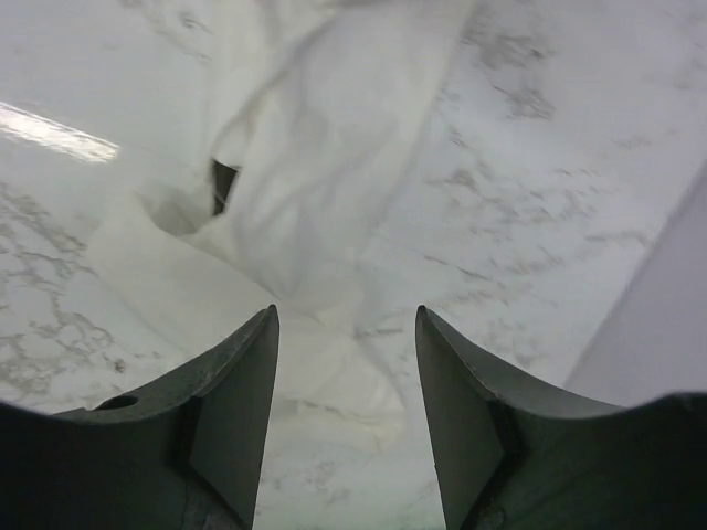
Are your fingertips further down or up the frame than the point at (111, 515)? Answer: up
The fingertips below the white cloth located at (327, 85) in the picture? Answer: yes
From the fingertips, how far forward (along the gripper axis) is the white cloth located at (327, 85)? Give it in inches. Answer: 8.2
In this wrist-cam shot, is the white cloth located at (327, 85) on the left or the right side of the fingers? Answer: left
